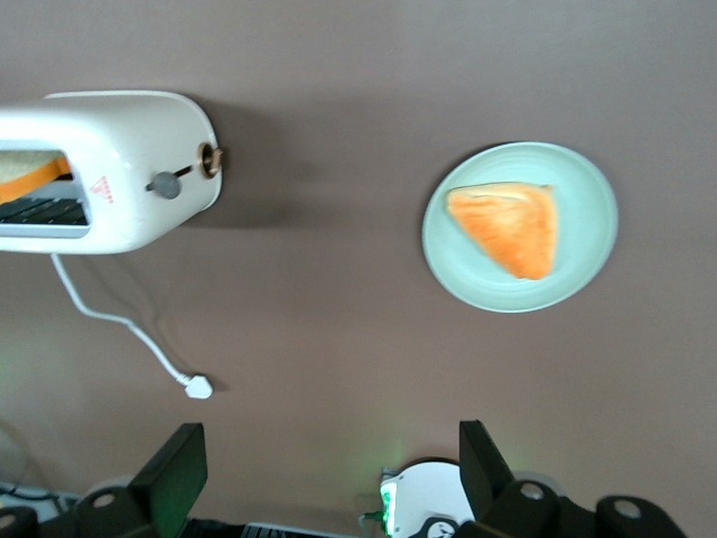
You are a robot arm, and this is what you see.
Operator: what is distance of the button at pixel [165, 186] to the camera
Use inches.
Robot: 14.6 in
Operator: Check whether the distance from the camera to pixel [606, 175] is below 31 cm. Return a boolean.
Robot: false
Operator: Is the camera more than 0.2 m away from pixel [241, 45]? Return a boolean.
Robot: true
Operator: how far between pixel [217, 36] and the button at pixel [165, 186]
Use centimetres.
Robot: 18.9 cm
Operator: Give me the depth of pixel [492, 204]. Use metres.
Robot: 0.446 m
